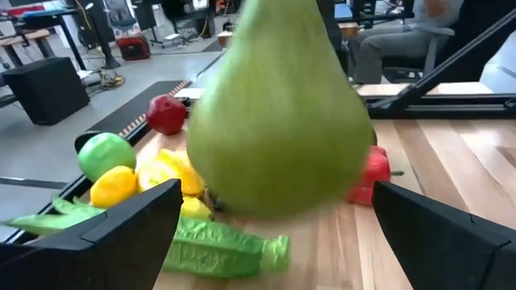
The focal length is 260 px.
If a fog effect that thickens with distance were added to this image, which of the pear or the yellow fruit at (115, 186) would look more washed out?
The yellow fruit.
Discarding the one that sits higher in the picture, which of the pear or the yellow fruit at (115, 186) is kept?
The yellow fruit.
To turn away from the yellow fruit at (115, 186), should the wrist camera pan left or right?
Right.
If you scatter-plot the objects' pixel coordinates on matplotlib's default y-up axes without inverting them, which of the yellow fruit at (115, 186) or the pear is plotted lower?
The pear.
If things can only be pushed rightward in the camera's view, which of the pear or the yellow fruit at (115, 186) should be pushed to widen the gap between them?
The pear.
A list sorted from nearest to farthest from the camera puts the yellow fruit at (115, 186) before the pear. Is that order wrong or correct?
Wrong.
